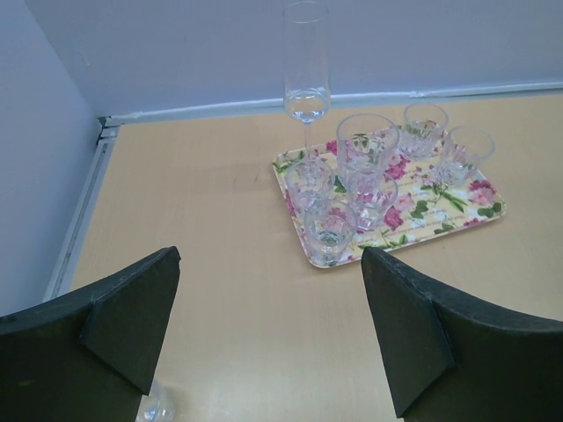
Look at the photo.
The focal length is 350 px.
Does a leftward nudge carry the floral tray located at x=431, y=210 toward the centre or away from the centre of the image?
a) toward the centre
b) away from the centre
a) toward the centre
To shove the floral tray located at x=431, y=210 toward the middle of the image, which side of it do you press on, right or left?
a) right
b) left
a) right
